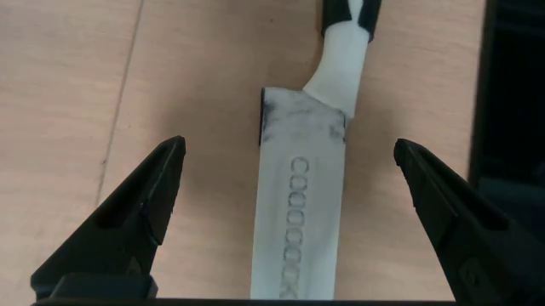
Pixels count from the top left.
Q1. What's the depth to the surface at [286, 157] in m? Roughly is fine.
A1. 0.16

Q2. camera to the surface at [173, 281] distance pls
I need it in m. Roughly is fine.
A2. 0.16

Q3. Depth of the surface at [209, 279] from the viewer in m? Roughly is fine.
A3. 0.16

